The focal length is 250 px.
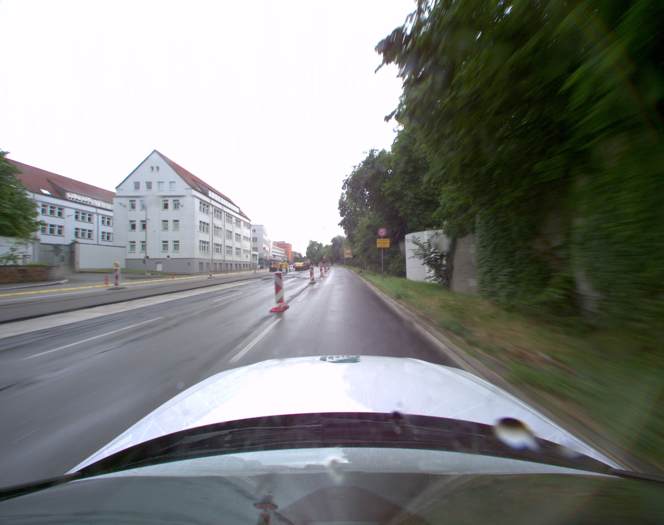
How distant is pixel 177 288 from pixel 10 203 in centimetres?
3315

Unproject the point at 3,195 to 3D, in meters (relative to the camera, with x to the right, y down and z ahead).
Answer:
(-40.30, -7.87, 30.09)

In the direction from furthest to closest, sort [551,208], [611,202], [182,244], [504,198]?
[182,244]
[551,208]
[504,198]
[611,202]

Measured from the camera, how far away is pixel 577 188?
5.26m

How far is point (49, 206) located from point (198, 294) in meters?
63.1

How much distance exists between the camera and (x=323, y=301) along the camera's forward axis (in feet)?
32.3

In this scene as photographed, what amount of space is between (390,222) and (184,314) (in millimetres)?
21289

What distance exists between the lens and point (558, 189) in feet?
19.9

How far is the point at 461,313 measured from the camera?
6202mm

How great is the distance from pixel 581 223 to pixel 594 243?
2.20 ft

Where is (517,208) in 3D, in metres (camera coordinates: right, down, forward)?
(5.64, -1.62, 7.75)

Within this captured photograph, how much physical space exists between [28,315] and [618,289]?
14.5m

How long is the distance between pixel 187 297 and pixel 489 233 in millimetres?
13045

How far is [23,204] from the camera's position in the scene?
30.2 m

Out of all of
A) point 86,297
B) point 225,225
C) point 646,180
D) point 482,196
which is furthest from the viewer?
point 225,225

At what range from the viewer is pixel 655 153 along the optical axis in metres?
3.40

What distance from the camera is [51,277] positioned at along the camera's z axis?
78.3 ft

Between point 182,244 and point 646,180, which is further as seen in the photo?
point 182,244

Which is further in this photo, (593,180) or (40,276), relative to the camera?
(40,276)

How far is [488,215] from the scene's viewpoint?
8799mm

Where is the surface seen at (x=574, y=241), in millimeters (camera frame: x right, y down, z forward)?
(4929, -392, 5138)

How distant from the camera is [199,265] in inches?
1865

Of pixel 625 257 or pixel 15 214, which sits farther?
pixel 15 214
